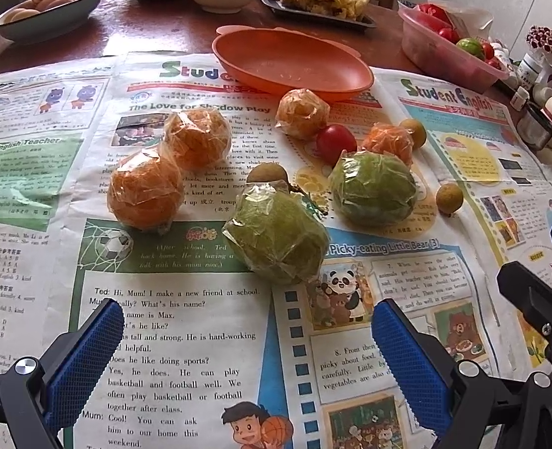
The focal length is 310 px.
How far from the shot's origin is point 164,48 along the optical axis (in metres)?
0.29

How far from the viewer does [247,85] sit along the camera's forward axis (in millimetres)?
241

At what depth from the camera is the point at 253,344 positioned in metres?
0.14

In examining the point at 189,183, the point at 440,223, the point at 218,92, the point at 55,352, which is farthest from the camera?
the point at 218,92

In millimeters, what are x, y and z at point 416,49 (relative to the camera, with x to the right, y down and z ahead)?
(218, -258, 372)

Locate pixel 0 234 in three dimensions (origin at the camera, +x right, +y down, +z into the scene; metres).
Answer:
(-0.168, 0.007, 0.132)

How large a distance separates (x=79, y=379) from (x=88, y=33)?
0.43m

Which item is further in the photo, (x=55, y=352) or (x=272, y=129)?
(x=272, y=129)

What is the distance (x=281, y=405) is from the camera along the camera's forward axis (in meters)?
0.12

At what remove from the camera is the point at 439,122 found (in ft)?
0.99

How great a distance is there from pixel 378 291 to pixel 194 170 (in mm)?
134

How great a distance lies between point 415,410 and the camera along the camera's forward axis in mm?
72

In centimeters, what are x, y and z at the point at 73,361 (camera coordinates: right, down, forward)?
(-5.5, 3.9, 6.6)

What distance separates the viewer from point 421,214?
0.21 m

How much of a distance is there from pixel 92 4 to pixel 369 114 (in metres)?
0.41

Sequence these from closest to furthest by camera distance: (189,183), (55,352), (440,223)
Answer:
(55,352)
(189,183)
(440,223)

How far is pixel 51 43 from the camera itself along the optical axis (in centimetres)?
28.2

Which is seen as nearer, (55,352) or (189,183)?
(55,352)

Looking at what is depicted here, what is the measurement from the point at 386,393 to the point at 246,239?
10.5 cm

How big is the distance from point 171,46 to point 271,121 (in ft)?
0.58

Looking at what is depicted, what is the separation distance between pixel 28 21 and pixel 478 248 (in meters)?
0.55

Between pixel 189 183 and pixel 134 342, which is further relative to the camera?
pixel 189 183

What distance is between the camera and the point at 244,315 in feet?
0.47
